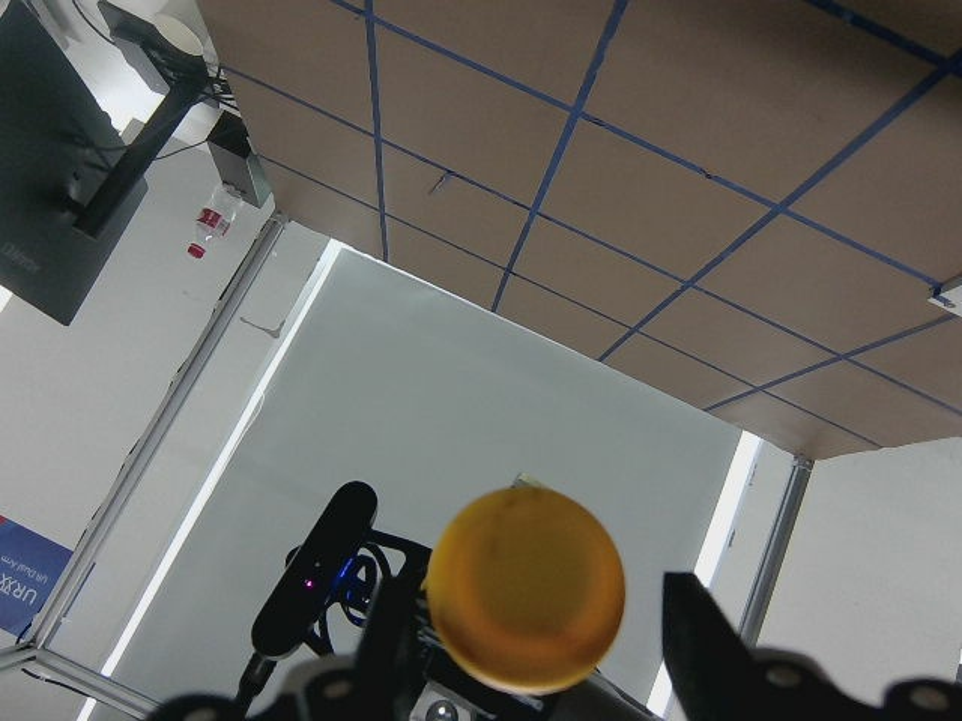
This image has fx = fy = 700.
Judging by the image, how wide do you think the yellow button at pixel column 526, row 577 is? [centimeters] 4.8 centimeters
